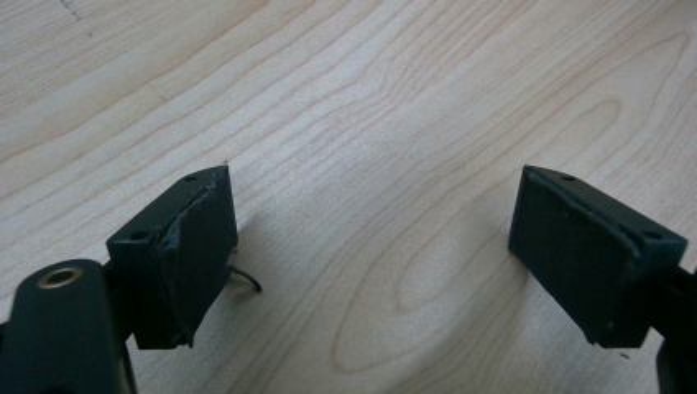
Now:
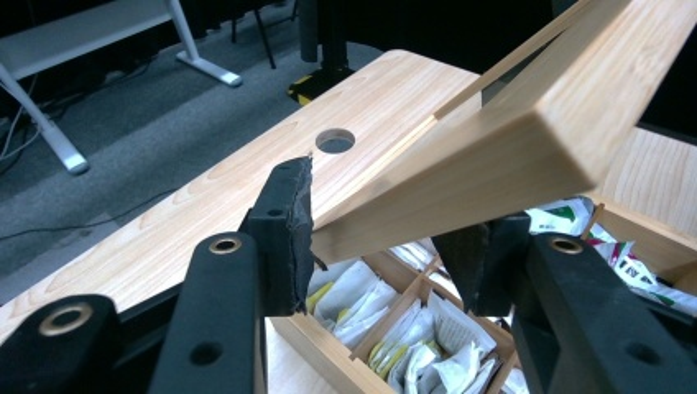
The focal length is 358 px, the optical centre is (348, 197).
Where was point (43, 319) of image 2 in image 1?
on the gripper
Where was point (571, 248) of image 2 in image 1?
on the gripper
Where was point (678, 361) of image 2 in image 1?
on the gripper
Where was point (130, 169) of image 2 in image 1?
out of view
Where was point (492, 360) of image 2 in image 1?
out of view
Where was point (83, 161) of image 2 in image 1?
out of view
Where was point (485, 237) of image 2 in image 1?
on the gripper
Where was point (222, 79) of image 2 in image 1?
out of view
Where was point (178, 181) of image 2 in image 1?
out of view
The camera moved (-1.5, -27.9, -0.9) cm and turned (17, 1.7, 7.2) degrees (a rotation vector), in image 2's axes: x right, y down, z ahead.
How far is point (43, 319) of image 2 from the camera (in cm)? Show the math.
In image 1: it moves with the camera, so can't triangulate
Depth by eye ≈ 5.5 cm
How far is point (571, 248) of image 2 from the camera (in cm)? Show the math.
In image 1: it moves with the camera, so can't triangulate
Depth by eye ≈ 7.4 cm
